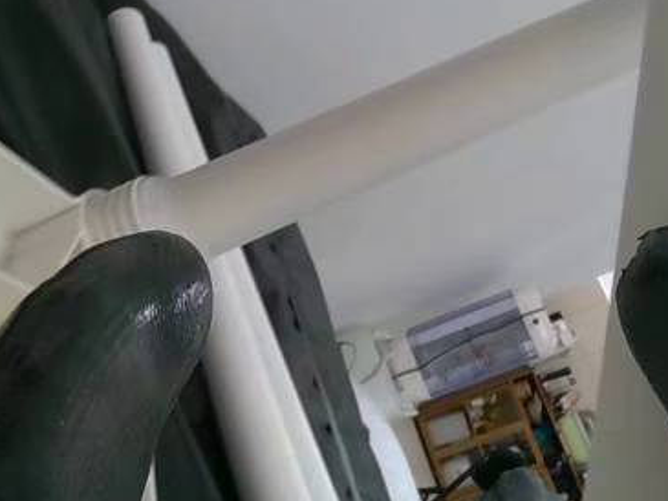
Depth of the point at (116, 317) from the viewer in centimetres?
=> 7.6 centimeters.
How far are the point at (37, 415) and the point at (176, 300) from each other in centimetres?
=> 2.8 centimeters.
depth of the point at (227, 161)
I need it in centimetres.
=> 31.7 centimeters.
